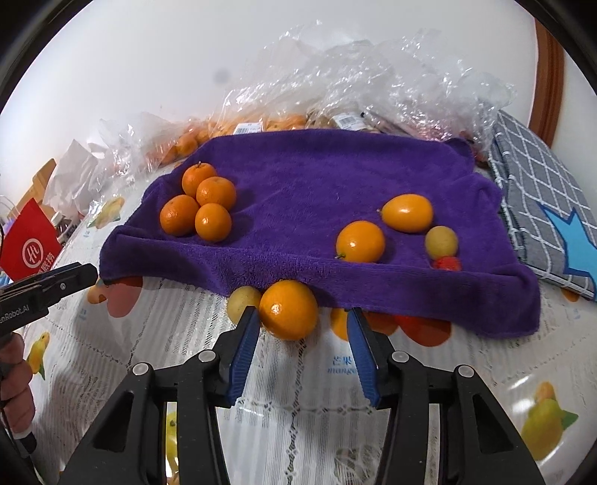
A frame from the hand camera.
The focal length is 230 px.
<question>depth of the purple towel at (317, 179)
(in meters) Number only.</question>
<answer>0.236</answer>
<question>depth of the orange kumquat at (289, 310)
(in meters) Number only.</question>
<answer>0.118</answer>
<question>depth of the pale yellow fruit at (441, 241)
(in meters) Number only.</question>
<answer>0.141</answer>
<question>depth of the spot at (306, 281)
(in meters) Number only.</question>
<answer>0.130</answer>
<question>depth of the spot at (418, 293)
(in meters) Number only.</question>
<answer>0.118</answer>
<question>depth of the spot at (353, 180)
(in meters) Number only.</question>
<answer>0.231</answer>
